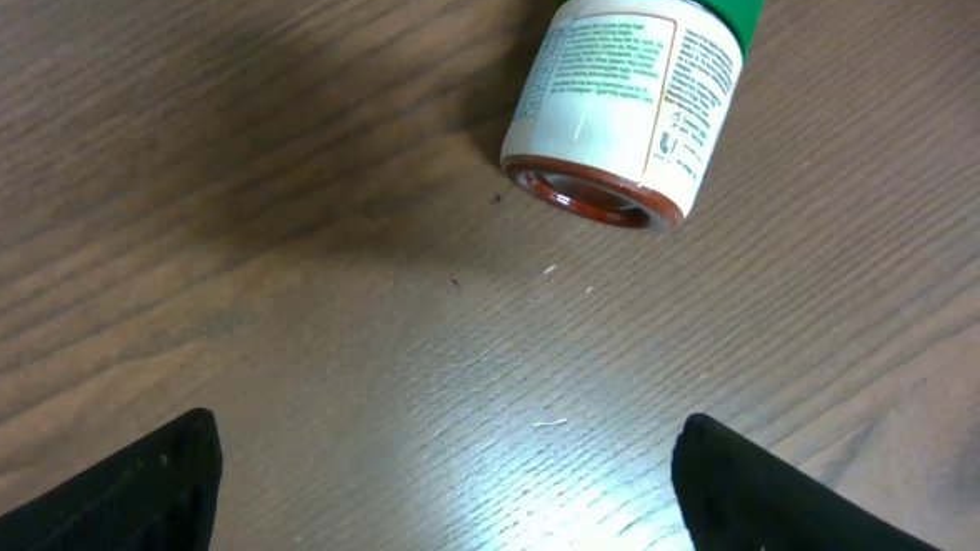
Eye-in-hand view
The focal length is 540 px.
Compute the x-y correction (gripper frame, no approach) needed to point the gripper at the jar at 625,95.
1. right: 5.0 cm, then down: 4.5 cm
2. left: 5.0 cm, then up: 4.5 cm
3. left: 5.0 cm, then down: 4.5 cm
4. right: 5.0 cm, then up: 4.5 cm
4
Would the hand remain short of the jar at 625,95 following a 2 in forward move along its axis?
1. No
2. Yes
2
